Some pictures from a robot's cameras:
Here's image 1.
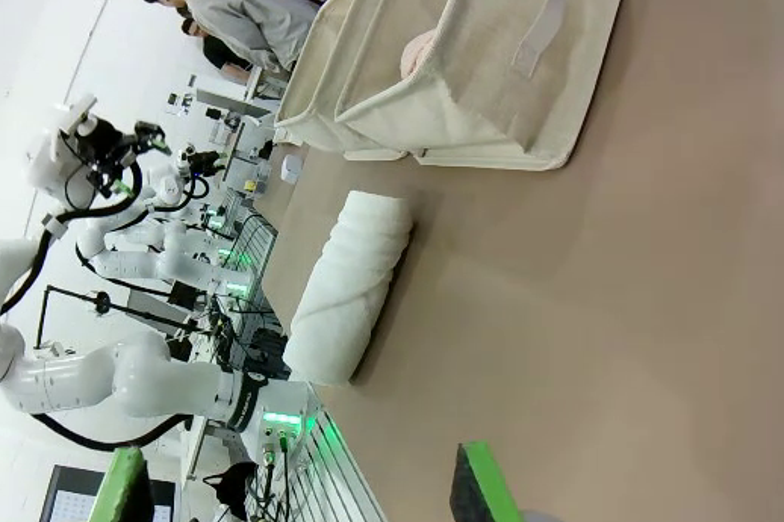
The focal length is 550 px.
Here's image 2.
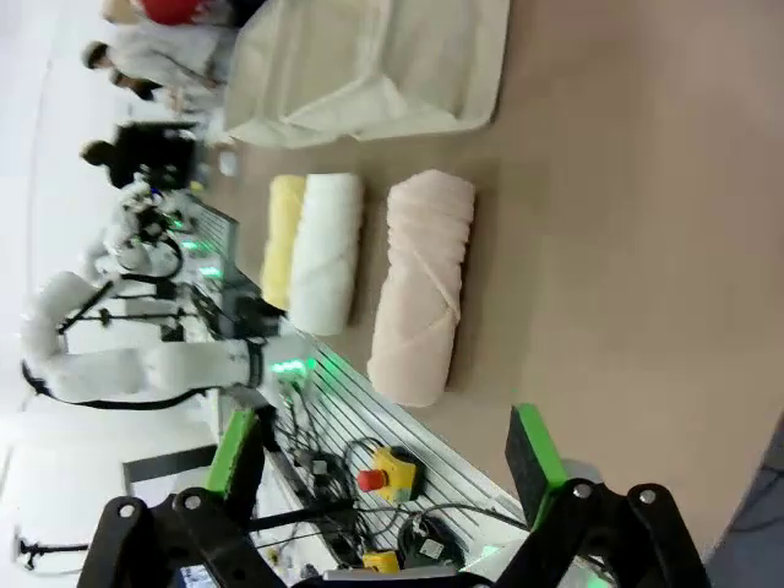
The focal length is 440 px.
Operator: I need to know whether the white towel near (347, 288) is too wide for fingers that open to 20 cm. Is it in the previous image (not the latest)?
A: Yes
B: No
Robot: B
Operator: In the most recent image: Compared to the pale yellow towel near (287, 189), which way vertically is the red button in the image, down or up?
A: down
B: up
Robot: A
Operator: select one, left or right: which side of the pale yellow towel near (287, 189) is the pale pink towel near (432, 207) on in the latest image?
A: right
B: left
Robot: A
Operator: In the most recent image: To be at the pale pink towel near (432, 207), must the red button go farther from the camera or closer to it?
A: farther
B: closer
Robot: B
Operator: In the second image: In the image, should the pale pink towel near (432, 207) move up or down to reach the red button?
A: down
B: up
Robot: A
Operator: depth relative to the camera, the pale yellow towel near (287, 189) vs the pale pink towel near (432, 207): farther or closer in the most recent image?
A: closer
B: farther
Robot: B
